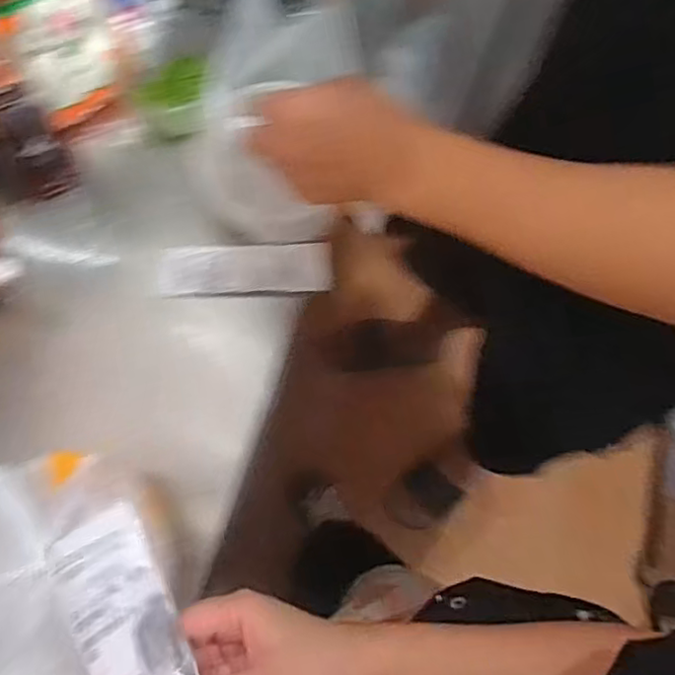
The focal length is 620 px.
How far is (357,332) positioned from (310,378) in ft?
0.472

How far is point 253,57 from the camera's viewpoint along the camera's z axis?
1.833 feet

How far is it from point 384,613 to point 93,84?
0.680 m

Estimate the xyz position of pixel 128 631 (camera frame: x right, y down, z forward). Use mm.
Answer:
(-121, 164, 357)

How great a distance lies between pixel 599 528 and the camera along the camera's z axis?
1446mm

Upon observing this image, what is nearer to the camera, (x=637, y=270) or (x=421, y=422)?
(x=637, y=270)

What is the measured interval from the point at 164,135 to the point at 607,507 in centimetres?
122.0

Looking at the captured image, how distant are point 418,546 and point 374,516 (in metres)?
0.105

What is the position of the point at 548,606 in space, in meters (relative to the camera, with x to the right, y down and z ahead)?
(0.168, 0.218, 0.575)

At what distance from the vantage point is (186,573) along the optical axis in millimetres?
558

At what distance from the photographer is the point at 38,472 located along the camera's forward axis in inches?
19.30

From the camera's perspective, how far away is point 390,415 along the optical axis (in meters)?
1.392

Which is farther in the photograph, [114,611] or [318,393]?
[318,393]

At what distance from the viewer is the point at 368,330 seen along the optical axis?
1.372m

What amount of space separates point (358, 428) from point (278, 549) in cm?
29.4

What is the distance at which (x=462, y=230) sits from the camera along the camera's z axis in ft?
1.254

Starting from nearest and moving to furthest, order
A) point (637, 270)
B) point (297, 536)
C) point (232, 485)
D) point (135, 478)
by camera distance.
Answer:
point (637, 270)
point (135, 478)
point (232, 485)
point (297, 536)

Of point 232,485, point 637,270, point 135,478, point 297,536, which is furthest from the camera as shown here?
point 297,536

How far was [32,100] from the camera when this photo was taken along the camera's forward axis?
2.031 ft

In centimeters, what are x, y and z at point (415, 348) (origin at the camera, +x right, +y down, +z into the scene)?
(15.7, 1.5, 138.3)

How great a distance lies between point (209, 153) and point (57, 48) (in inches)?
8.55

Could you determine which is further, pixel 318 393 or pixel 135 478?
pixel 318 393

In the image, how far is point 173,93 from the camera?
71.6 centimetres
